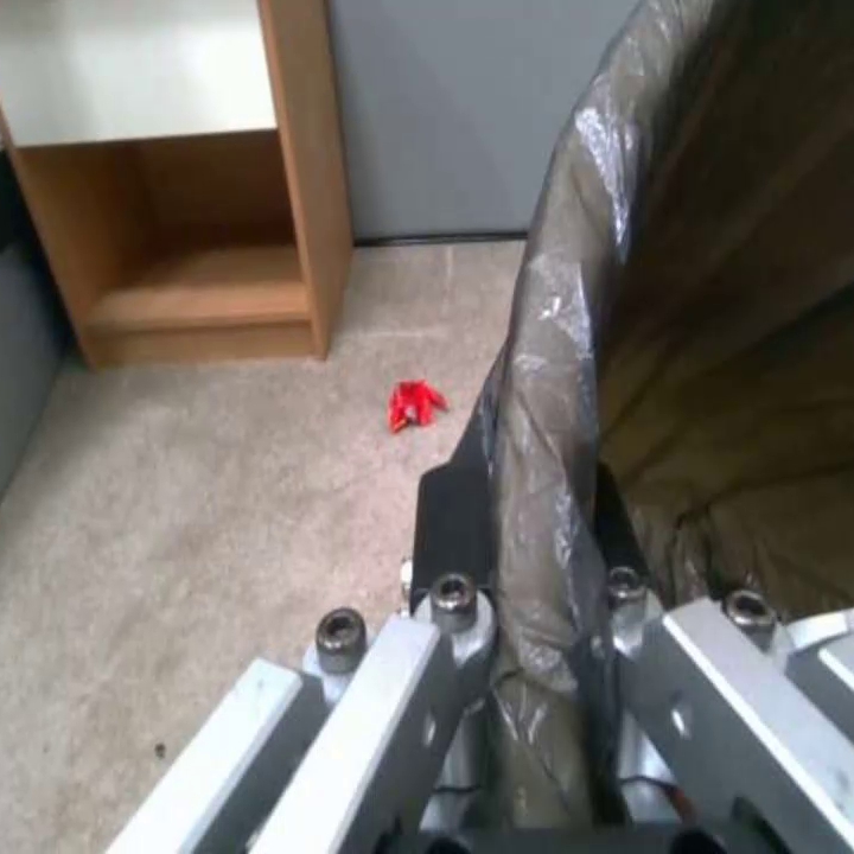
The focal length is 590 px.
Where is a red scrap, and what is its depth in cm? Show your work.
Pixel: (412, 405)
Endpoints: (388, 410), (443, 396)
Apparent size = √((443 - 388)² + (410 - 396)²) = 57 px
Real size ≈ 8.5 cm
Depth = focal length · real size / apparent size = 590 · 8.5 / 57 = 88.0 cm
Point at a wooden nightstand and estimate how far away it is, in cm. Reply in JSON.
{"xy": [160, 177], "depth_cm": 115.1}
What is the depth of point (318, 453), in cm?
82.3
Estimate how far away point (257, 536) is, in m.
0.728
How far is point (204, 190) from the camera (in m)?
1.164
